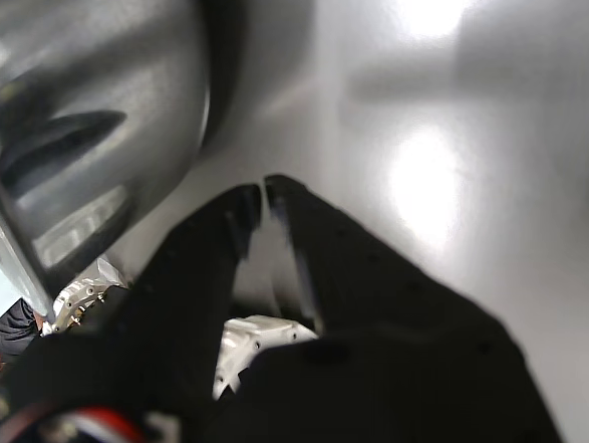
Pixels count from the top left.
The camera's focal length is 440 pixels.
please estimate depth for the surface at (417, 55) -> About 11.4 cm from the camera.
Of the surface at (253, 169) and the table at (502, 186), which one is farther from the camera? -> The surface at (253, 169) is the farther one.
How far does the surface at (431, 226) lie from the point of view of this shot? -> The camera is 14.7 cm from the surface at (431, 226).
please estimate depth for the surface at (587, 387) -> I'd say 13.4 cm.
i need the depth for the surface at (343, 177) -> 15.9 cm or so.
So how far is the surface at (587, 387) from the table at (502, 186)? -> Looks like 10.1 cm.
